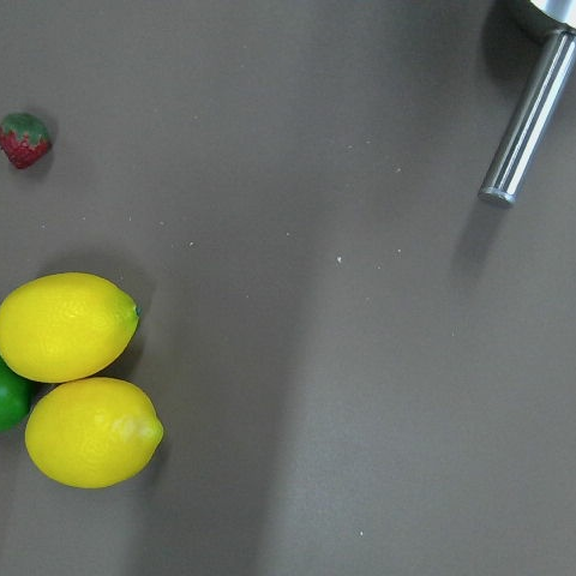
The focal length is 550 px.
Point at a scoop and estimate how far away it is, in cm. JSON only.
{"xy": [571, 29], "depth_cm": 28.0}
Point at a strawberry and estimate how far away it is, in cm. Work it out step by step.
Pixel: (22, 132)
Endpoints: (4, 150), (42, 123)
Apparent size = sqrt((42 - 4)**2 + (150 - 123)**2) = 47 px
Real size ~ 3.0 cm
Depth = focal length * real size / apparent size = 550 * 3.0 / 47 = 35.1 cm
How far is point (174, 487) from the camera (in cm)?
37.4
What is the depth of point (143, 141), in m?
0.370
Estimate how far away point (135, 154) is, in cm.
37.2
